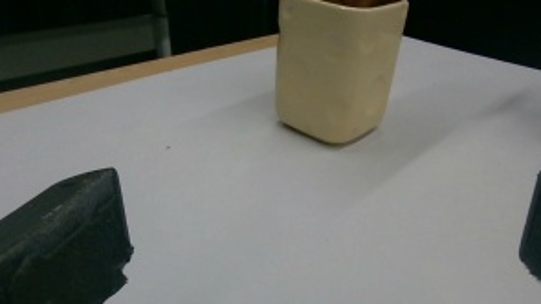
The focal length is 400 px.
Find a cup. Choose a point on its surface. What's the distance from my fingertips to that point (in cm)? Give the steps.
Where the fingertips would meet: at (314, 180), depth ≈ 10.8 cm
Cup: at (340, 63), depth ≈ 29.3 cm
Forward = object depth - fingertip depth = 29.3 - 10.8 = 18.5 cm
Right of the fingertips ≈ 2.7 cm
Down from the fingertips ≈ -9.5 cm
Distance = sqrt(forward^2 + right^2 + down^2) = sqrt(18.5^2 + 2.7^2 + (-9.5)^2) = 21.0 cm
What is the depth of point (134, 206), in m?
0.26
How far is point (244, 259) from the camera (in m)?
0.23
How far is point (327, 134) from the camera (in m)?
0.33
